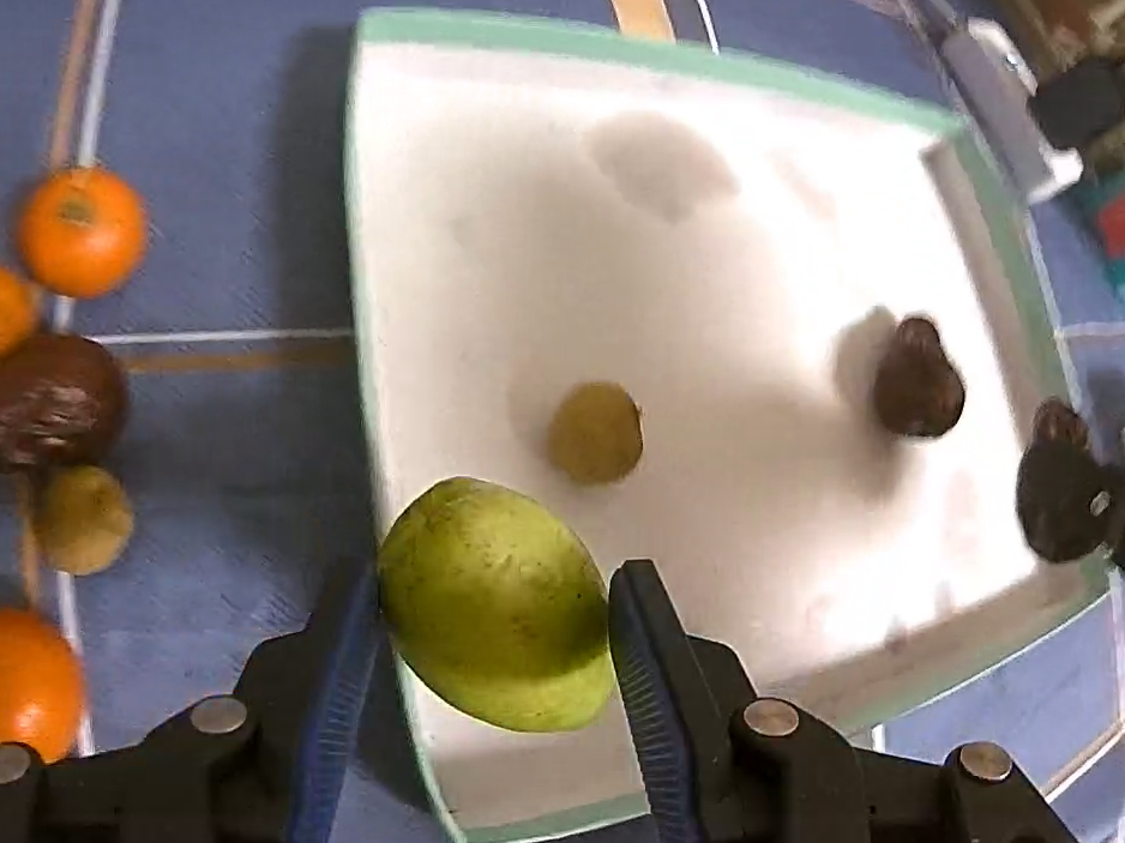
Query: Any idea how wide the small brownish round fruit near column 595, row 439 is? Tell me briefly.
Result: About 2.4 centimetres across.
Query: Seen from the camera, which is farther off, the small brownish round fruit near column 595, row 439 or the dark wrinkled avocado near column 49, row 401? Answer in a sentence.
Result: It would be the small brownish round fruit.
